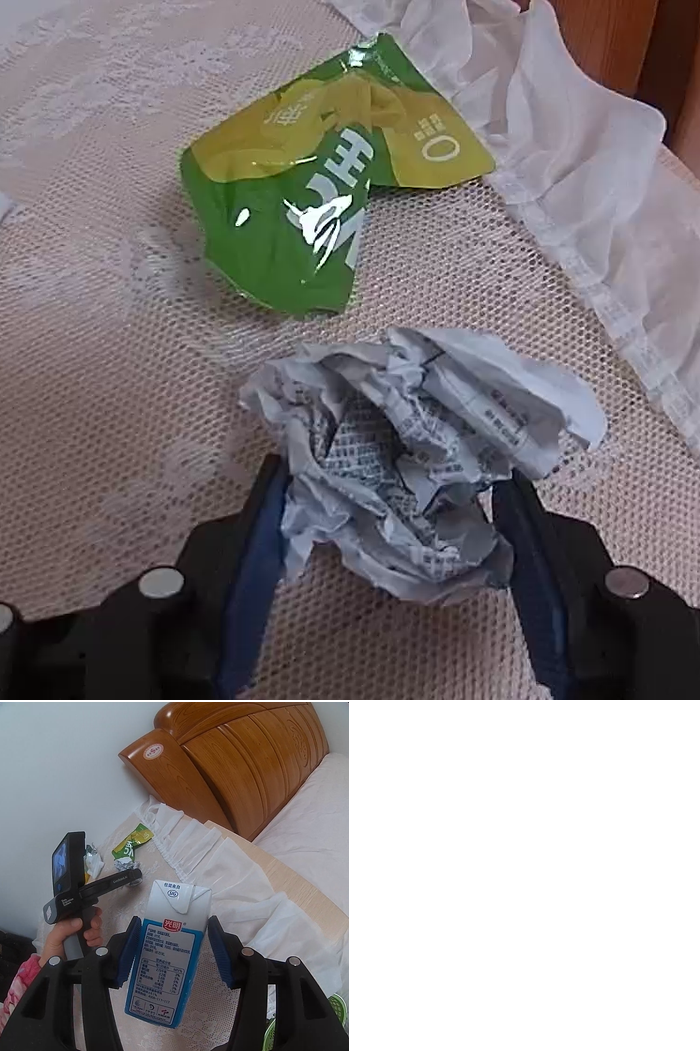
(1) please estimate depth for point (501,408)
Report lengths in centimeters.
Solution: The picture puts point (501,408) at a depth of 9.2 cm.
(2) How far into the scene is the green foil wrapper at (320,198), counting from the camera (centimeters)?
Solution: Relative to the camera, the green foil wrapper at (320,198) sits at a depth of 14.4 cm.
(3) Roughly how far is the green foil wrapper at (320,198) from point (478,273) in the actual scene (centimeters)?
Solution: The distance separating the green foil wrapper at (320,198) and point (478,273) is roughly 5.1 cm.
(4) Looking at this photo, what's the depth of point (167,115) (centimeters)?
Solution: The picture puts point (167,115) at a depth of 18.8 cm.
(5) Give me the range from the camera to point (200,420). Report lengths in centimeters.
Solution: Relative to the camera, point (200,420) sits at a depth of 14.1 cm.
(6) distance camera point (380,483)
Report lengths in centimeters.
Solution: The z-distance from the camera to point (380,483) is 10.7 cm.
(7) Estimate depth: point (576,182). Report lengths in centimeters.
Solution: The camera is separated from point (576,182) by 17.3 cm.
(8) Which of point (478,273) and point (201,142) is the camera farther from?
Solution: Of point (478,273) and point (201,142), the one sitting further away is point (478,273).
